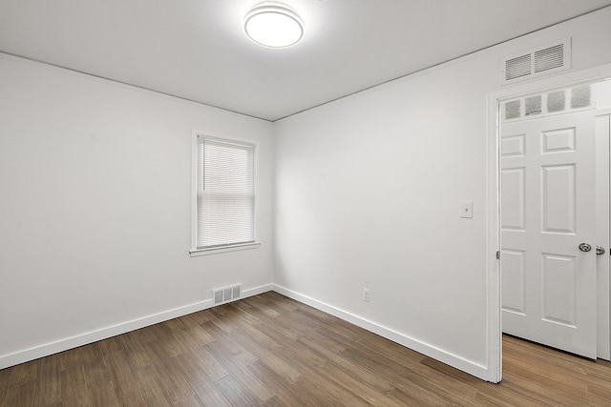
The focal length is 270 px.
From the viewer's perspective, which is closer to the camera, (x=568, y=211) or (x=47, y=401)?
(x=47, y=401)

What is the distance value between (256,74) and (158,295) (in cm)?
262

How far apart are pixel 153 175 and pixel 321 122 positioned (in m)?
2.08

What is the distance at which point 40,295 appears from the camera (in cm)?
242

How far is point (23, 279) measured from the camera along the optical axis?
2.35 meters

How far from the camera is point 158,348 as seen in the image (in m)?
2.57

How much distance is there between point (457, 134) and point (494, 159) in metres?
0.36

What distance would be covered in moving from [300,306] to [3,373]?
8.97 ft

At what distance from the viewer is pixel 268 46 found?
2018 millimetres

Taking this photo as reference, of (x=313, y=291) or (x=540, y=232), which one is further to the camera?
(x=313, y=291)

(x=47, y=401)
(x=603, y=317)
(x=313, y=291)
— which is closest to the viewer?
(x=47, y=401)

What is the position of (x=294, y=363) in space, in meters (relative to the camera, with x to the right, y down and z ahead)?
(-0.09, 1.38, 2.36)

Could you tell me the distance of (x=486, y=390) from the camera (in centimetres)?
202

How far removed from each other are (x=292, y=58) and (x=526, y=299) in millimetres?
3240

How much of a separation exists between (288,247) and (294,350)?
1.60 m

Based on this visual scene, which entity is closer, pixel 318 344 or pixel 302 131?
pixel 318 344

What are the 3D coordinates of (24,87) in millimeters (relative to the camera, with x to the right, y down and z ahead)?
(-2410, -998, 2348)

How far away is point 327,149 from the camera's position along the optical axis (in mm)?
3398

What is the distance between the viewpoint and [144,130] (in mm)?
2990

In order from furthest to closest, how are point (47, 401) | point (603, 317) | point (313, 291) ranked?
1. point (313, 291)
2. point (603, 317)
3. point (47, 401)

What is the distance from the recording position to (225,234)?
12.2ft

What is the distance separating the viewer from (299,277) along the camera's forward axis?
380cm

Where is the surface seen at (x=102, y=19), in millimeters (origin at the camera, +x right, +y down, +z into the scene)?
(-1369, -1244, 1849)
